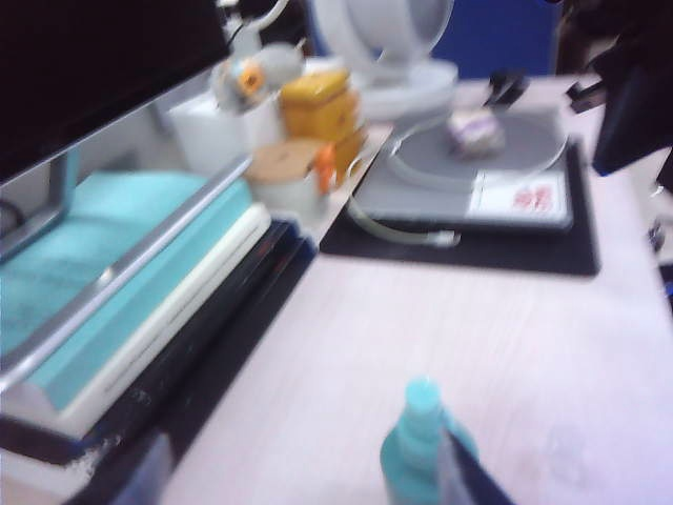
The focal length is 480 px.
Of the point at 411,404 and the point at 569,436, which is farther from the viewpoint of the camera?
the point at 569,436

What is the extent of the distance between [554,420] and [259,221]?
0.300 m

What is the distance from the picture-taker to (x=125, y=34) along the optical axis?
0.414m

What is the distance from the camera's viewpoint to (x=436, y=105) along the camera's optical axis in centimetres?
75.5

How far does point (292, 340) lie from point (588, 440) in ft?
0.736

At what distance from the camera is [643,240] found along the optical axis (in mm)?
435

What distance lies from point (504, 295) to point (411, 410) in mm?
229

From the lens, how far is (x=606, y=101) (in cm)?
25.7

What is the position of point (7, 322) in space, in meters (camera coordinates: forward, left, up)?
(0.317, 0.224, -0.046)

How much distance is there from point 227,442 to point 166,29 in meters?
0.378

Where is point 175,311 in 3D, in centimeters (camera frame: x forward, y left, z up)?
(37.0, 13.2, -4.5)

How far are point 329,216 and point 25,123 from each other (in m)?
0.301

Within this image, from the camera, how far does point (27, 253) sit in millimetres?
392

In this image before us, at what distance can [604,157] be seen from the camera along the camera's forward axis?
0.830 feet

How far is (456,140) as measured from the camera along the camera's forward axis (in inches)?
23.46

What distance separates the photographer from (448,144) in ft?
2.007

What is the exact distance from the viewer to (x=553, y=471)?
0.915ft

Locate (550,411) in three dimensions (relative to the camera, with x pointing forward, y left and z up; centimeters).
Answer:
(31.0, -13.2, -10.2)

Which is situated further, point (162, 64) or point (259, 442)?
point (162, 64)

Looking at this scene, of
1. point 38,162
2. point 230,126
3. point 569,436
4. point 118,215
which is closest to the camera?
point 569,436

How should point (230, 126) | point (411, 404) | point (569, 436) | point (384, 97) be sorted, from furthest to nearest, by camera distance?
1. point (384, 97)
2. point (230, 126)
3. point (569, 436)
4. point (411, 404)

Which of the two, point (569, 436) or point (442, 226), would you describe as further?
point (442, 226)

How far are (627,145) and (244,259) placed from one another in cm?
31.0
